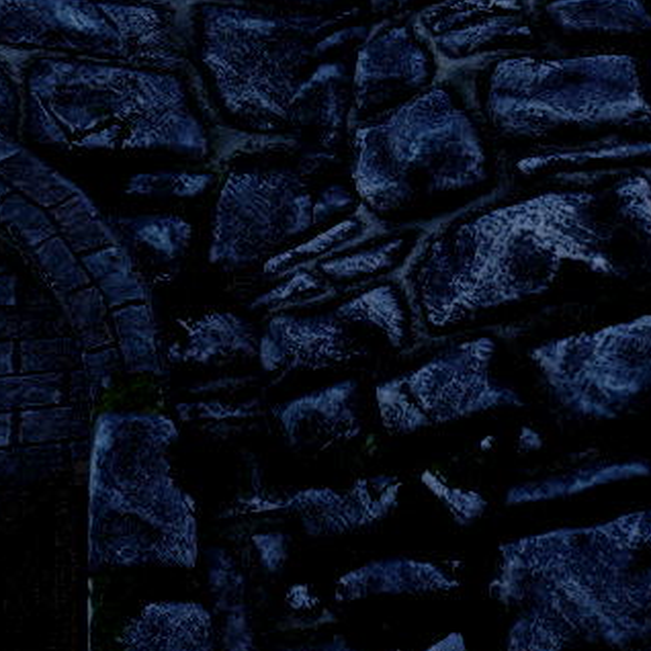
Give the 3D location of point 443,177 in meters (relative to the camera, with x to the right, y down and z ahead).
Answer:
(0.50, -0.64, 2.69)

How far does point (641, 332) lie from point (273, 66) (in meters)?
2.34

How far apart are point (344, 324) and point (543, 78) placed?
54.9 inches

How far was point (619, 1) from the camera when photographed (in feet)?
9.54

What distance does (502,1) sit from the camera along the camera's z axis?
2.92m

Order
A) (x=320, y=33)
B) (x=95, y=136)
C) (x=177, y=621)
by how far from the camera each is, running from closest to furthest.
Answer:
(x=177, y=621) → (x=95, y=136) → (x=320, y=33)

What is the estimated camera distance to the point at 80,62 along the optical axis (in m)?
3.23

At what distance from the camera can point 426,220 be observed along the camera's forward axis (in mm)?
2754

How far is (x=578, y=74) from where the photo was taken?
2.76 metres

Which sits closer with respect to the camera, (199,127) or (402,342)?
(402,342)

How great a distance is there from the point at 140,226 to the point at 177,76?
2.77ft

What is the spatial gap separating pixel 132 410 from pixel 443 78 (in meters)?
1.96

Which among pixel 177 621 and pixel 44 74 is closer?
pixel 177 621

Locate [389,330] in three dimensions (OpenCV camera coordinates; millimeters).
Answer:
(275, 7, 2726)

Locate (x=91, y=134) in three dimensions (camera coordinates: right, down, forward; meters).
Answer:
(-1.11, -0.93, 3.16)

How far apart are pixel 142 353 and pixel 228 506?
0.74m

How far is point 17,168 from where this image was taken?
2.96m

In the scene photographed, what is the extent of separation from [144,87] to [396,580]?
254cm

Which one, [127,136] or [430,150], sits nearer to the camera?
[430,150]

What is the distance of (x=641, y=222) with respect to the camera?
8.41ft

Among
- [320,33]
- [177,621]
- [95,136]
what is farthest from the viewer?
[320,33]

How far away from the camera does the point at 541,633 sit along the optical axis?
7.70 feet

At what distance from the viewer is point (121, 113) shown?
10.6 ft
